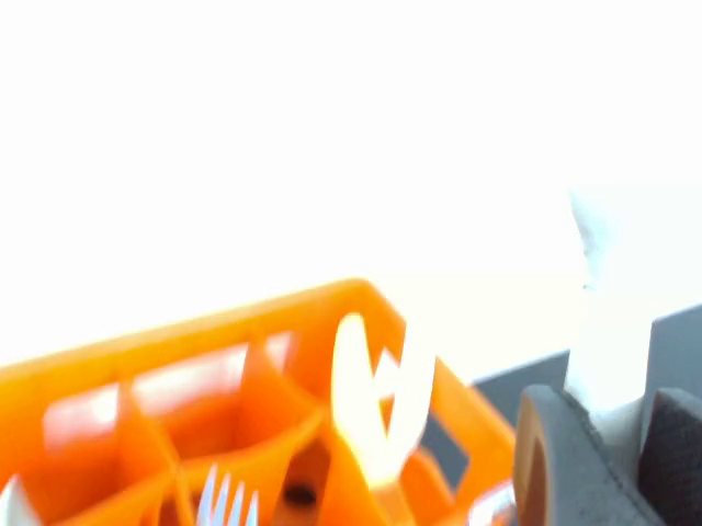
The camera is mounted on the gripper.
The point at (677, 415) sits 0.100 m from the camera.
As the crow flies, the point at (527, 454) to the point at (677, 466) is 0.022 m.
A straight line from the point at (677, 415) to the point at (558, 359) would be 0.517 m long.
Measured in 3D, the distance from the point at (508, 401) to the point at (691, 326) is 0.270 m.
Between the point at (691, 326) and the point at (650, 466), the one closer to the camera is the point at (650, 466).
